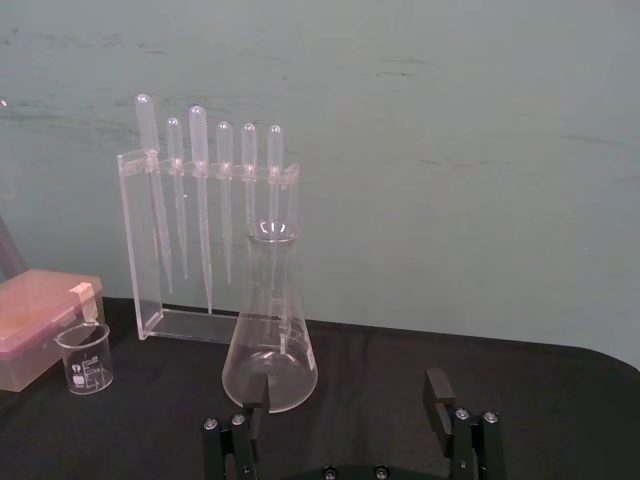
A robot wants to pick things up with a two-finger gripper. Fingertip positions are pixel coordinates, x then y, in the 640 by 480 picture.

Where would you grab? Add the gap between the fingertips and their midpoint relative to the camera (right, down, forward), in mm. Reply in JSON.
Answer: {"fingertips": [[46, 373], [125, 350]], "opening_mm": 61, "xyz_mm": [-207, 101, 343]}

